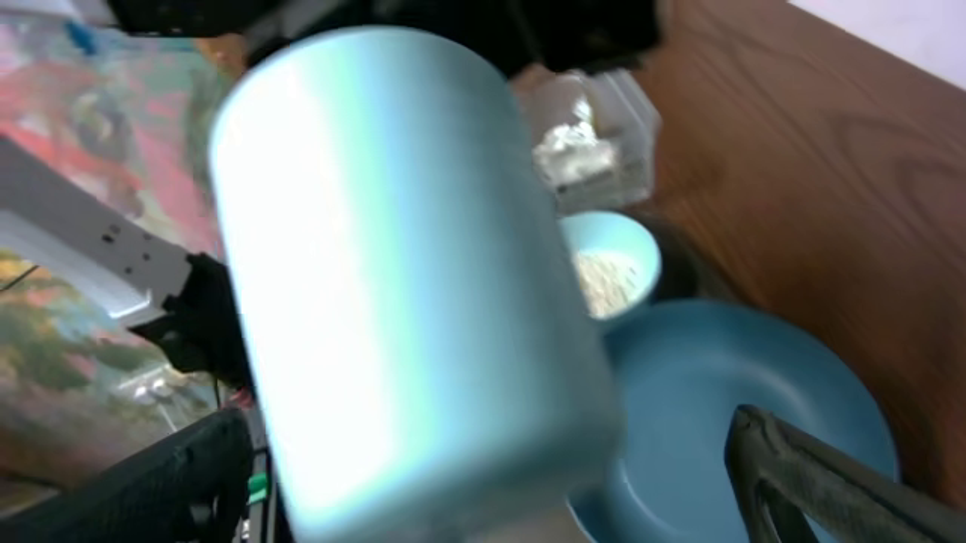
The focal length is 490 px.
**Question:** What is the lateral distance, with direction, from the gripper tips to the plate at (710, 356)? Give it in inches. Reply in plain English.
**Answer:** The sideways correction needed to align the end effector with the plate at (710, 356) is 7.0 in right.

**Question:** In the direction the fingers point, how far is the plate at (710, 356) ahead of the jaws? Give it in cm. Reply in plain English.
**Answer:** Looking down the gripper's axis, the fingertips are behind the plate at (710, 356) by 24.4 cm.

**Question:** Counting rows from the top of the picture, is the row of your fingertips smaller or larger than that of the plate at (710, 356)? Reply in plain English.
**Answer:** The row number is larger for the fingertips.

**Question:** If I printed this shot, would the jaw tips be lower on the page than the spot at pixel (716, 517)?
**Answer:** No.

